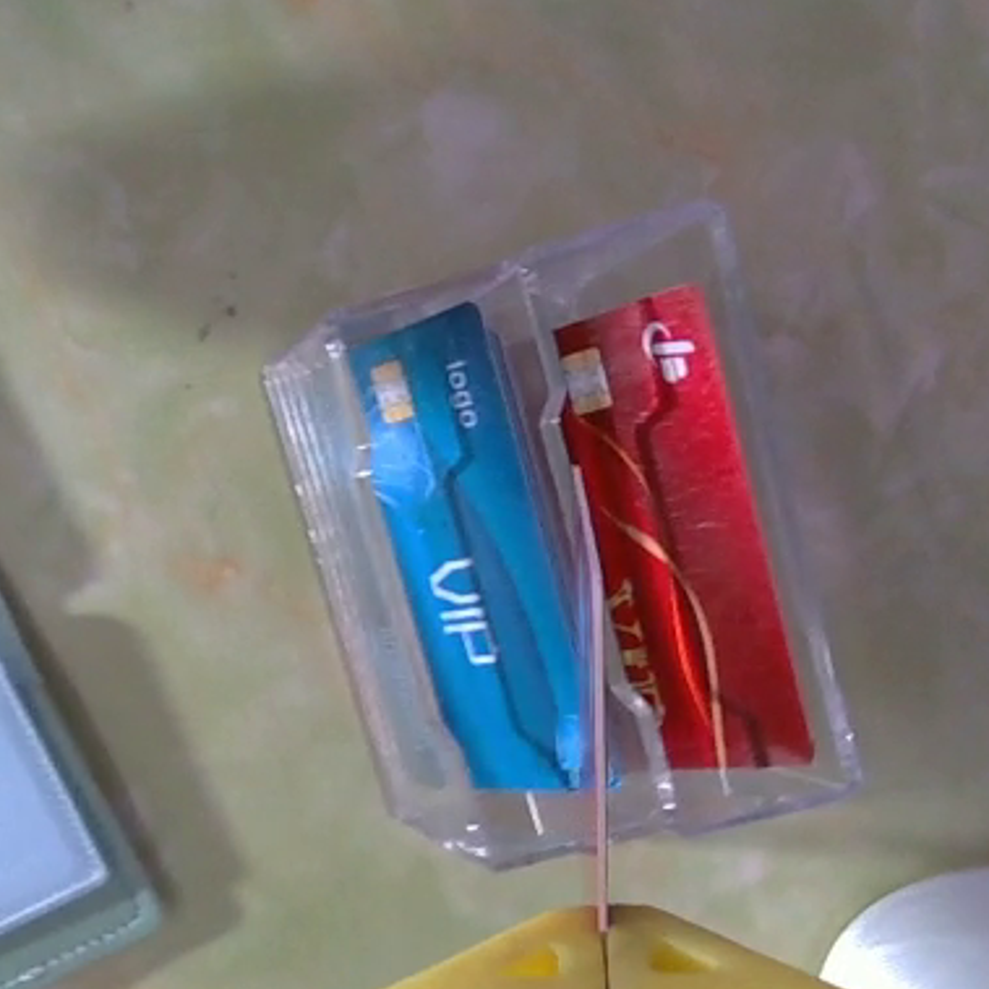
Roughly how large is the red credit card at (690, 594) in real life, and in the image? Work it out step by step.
Real size ≈ 8.2 cm
Edges: (620, 310), (733, 766)
Apparent size = √((733 - 620)² + (766 - 310)²) = 470 px
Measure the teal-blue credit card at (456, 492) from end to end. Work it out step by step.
Real size ≈ 8.9 cm
Edges: (412, 326), (536, 790)
Apparent size = √((536 - 412)² + (790 - 326)²) = 480 px
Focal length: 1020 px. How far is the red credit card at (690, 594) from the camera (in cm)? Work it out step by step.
Depth = focal length · real size / apparent size = 1020 · 8.2 / 470 = 17.8 cm
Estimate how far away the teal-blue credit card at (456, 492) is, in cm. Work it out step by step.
Depth = focal length · real size / apparent size = 1020 · 8.9 / 480 = 18.9 cm
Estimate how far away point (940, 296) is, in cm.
23.7
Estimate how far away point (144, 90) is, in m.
0.205
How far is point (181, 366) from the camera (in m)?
0.210
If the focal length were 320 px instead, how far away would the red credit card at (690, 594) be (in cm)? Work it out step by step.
Depth = focal length · real size / apparent size = 320 · 8.2 / 470 = 5.6 cm
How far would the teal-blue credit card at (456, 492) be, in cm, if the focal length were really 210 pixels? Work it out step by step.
Depth = focal length · real size / apparent size = 210 · 8.9 / 480 = 3.9 cm
